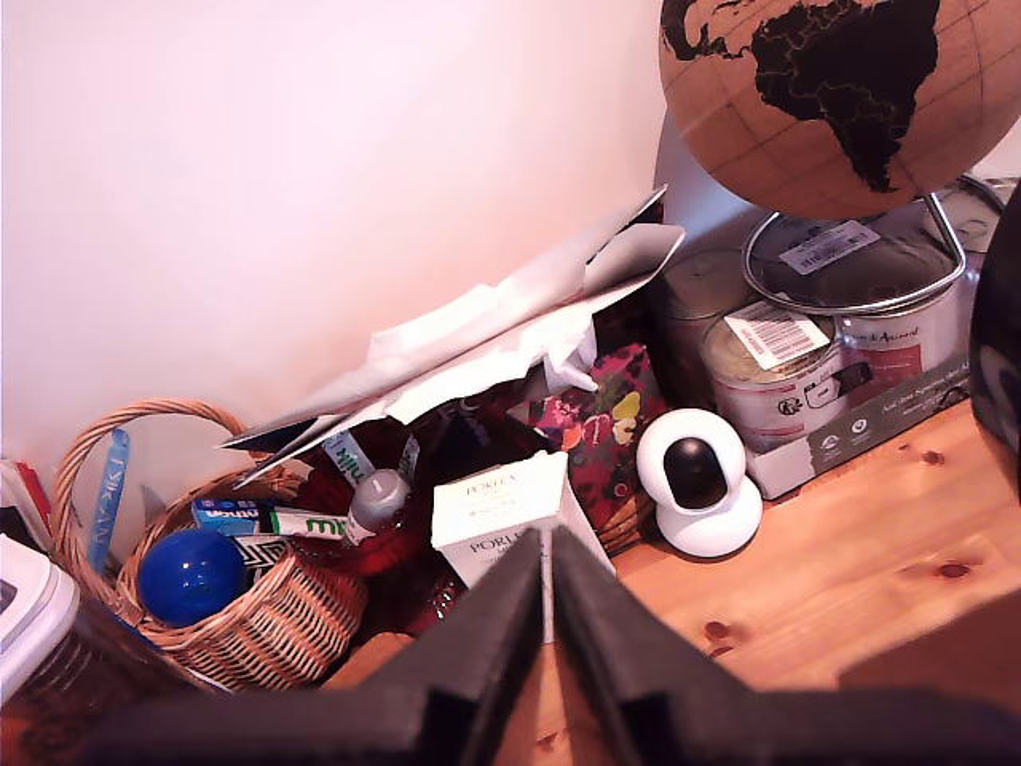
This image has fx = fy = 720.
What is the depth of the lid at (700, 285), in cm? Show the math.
Physical size ≈ 6.8 cm
Edge pixels: (667, 294), (743, 274)
Apparent size = sqrt((743 - 667)^2 + (294 - 274)^2) = 79 px
Depth = focal length * physical size / apparent size = 720 * 6.8 / 79 = 62.0 cm
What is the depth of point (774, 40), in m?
0.414
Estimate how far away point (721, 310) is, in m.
0.622
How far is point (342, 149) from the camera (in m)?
0.569
